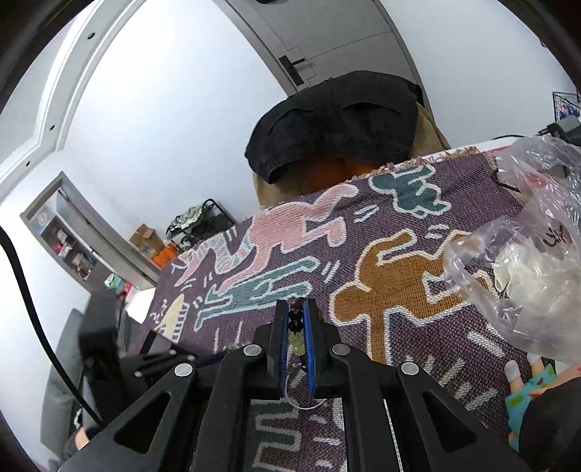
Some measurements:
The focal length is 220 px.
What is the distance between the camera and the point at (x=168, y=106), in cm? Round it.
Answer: 128
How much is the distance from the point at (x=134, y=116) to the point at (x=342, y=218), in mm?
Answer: 2060
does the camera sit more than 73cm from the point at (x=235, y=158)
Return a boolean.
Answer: True
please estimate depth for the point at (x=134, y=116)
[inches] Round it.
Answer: 51
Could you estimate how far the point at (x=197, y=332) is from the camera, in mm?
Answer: 335
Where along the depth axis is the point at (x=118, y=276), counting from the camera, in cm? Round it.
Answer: 291
